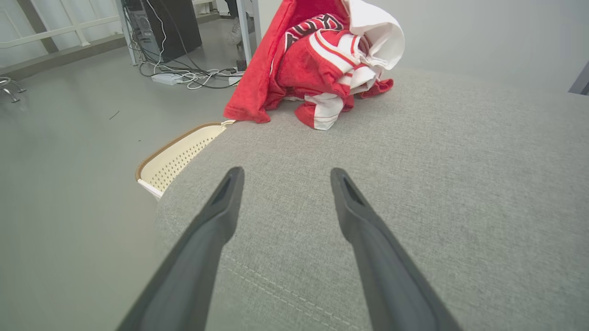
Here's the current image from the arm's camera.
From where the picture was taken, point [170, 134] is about 110.2 cm away.
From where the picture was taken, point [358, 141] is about 26.4 cm away.
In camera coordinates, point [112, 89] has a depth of 160.2 cm.
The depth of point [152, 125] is 117.6 cm.
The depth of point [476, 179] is 20.8 cm.
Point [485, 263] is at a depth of 16.0 cm.
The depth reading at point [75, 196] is 82.8 cm.
